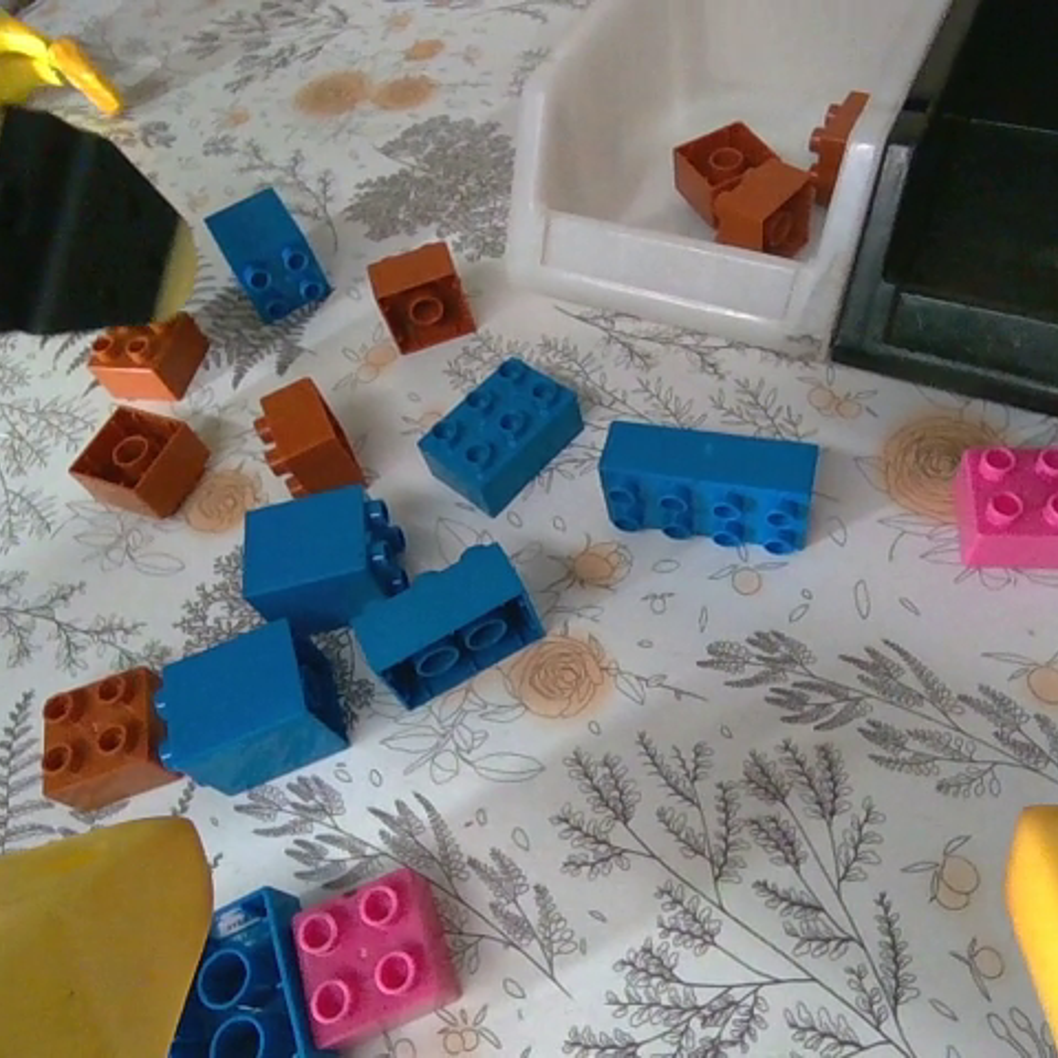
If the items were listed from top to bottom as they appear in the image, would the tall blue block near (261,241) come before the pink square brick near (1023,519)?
Yes.
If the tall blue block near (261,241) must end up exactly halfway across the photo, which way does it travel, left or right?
Right.
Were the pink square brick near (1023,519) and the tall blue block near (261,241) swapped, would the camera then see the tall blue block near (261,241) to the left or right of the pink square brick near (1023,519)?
Right.
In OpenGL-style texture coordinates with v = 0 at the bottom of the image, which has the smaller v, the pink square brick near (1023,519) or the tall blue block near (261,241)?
The pink square brick.
